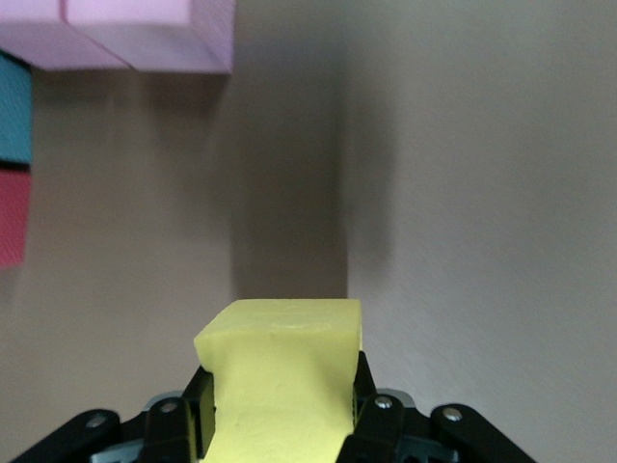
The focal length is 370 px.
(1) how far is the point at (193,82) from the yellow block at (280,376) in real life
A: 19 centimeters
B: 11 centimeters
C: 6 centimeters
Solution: A
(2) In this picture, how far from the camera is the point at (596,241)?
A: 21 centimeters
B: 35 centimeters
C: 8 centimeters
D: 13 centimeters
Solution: A
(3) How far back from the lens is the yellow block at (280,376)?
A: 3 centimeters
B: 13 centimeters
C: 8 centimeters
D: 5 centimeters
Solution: B
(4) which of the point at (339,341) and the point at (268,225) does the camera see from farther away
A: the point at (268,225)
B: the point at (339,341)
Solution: A
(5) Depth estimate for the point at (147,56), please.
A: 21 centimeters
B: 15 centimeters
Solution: A
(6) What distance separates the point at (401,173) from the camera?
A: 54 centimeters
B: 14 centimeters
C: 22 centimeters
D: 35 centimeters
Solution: C
